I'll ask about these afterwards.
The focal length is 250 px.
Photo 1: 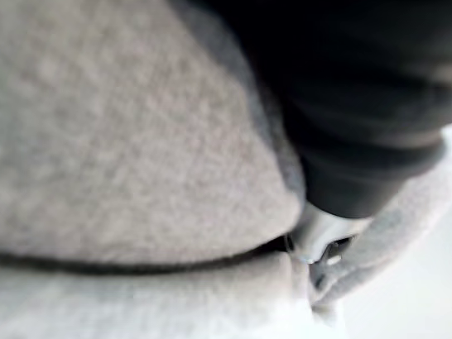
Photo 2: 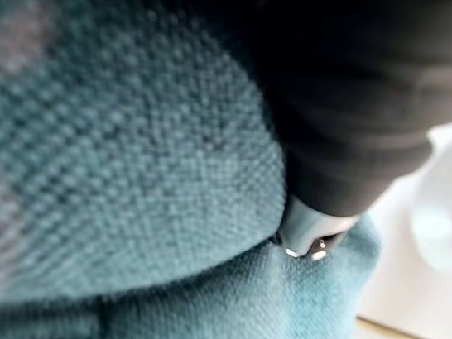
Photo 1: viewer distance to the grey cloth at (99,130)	57 millimetres
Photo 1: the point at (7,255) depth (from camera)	64 millimetres
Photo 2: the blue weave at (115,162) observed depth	54 millimetres
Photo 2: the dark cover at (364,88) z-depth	52 millimetres
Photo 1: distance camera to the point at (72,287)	67 millimetres
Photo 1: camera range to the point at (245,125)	66 millimetres
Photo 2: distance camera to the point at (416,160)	62 millimetres
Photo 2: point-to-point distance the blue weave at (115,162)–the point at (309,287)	75 millimetres
